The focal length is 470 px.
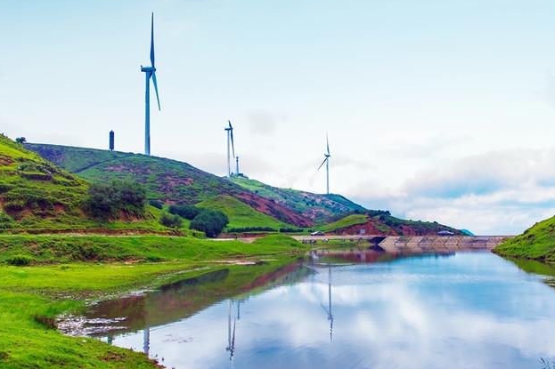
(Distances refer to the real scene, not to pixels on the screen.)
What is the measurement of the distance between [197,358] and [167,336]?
188 inches

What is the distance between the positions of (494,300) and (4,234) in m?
58.5

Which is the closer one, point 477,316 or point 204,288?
point 477,316

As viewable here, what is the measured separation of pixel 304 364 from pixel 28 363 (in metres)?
11.2

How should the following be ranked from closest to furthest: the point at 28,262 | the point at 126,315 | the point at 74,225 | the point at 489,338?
1. the point at 489,338
2. the point at 126,315
3. the point at 28,262
4. the point at 74,225

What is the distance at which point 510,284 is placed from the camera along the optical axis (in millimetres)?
50148

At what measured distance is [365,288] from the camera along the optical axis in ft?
156

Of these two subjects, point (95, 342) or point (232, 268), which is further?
point (232, 268)

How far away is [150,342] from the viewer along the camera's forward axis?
24257 mm

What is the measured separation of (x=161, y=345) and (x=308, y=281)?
106 ft

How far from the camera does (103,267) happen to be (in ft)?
181

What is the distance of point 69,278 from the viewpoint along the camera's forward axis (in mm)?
42314

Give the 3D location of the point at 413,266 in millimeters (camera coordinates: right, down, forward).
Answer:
(22995, 13938, 79535)

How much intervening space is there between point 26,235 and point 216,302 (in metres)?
35.7

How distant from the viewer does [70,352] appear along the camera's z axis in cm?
1802

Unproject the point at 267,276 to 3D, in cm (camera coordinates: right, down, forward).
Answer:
(-130, 1188, 6014)

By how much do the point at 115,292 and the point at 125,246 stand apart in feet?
88.0

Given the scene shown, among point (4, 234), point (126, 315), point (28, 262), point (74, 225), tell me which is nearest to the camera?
point (126, 315)

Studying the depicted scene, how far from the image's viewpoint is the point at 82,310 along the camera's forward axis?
3160 cm

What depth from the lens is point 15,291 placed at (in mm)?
33521

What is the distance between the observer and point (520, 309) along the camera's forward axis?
112 feet

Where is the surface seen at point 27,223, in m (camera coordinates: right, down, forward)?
(-36.14, 5.70, 66.63)

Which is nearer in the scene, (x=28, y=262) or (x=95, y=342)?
(x=95, y=342)
